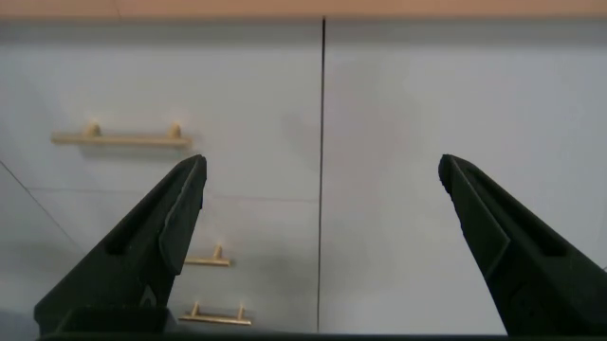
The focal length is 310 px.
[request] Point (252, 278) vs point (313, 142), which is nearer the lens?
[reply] Point (313, 142) sits closer.
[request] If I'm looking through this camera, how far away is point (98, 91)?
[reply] I'd estimate 28.9 centimeters.
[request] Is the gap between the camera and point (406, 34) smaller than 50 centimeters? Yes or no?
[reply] Yes.
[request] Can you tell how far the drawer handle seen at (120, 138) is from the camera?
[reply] 32.6 centimeters or so.
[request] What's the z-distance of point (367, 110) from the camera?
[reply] Depth: 29.0 centimeters.
